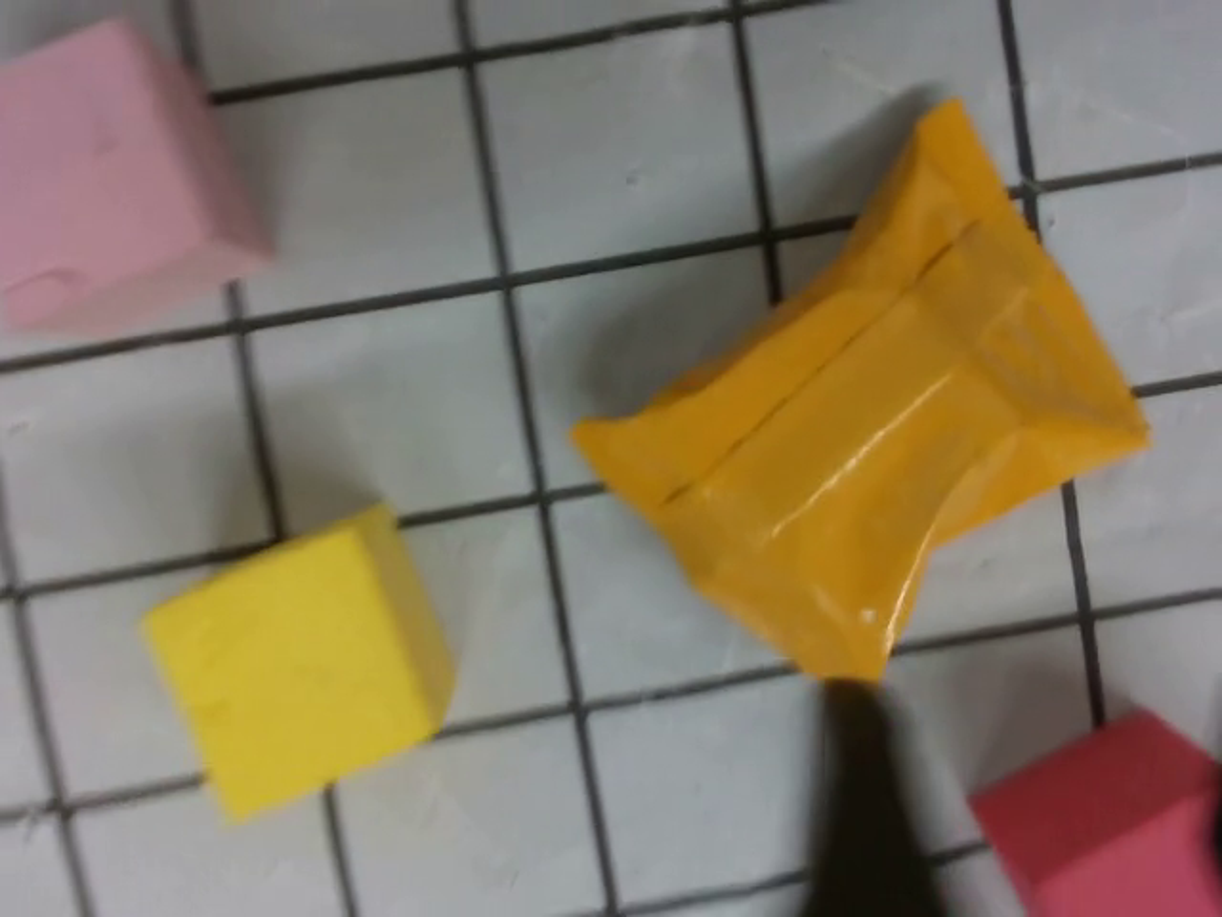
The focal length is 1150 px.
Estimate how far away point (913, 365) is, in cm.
18.6
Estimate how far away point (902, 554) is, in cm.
18.6
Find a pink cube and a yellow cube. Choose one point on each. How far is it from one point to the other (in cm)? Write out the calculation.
Pink cube: at (115, 172), depth ≈ 17.2 cm
Yellow cube: at (296, 660), depth ≈ 17.8 cm
Gap in the image plane ≈ 7.8 cm
Depth gap = 17.8 - 17.2 = 0.6 cm
Straight-line distance = sqrt(gap in the image plane^2 + depth gap^2) = sqrt(7.8^2 + 0.6^2) = 7.8 cm
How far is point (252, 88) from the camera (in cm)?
20.8
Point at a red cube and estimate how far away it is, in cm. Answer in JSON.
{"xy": [1117, 824], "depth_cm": 19.1}
